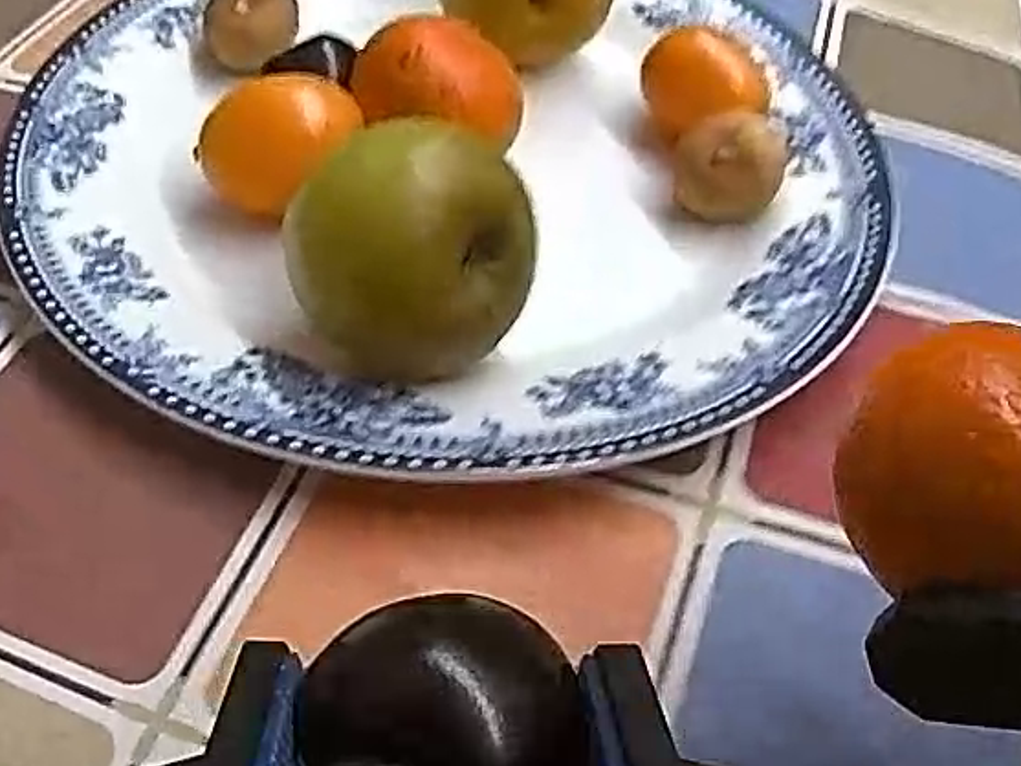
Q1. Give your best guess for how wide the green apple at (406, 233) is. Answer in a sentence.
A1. The width across the green apple at (406, 233) works out to 1.8 inches.

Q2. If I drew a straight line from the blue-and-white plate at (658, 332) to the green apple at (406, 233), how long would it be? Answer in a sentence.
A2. The real-world distance between the blue-and-white plate at (658, 332) and the green apple at (406, 233) is approximately 2.5 inches.

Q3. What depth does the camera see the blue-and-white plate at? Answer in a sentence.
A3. The estimated depth of the blue-and-white plate from the camera is 9.1 inches.

